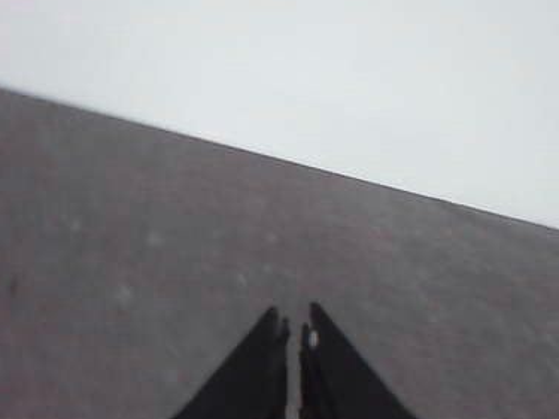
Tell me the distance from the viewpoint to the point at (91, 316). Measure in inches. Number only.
19.4
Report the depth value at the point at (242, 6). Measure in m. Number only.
0.680
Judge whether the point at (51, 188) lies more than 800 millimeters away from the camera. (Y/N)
N
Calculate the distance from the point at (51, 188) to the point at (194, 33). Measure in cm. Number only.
21.9
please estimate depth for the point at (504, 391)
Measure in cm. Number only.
58.8
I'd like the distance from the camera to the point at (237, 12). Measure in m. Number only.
0.684
